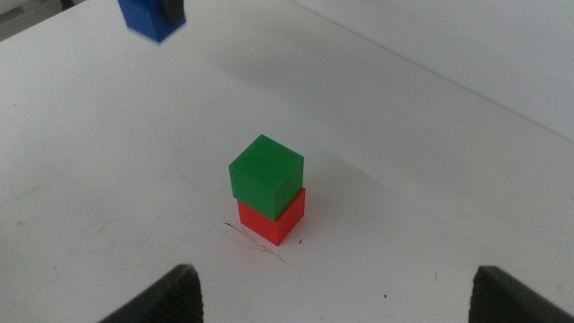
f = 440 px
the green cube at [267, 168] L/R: left
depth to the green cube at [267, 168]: 16.0 inches
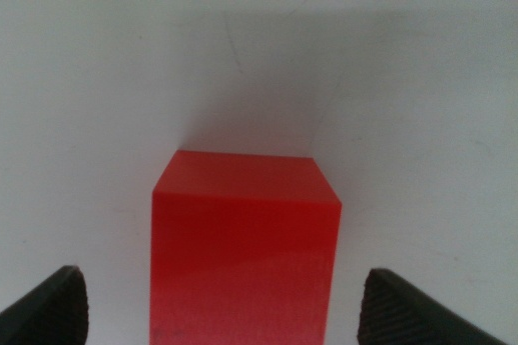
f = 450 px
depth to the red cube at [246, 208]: 4.8 inches
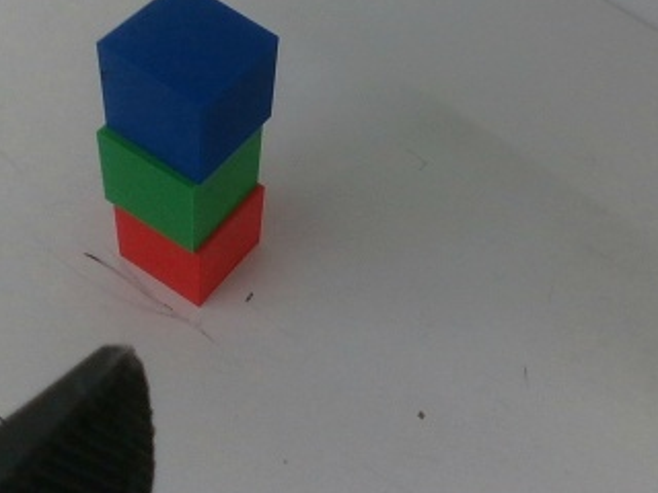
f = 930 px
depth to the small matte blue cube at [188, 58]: 14.1 inches
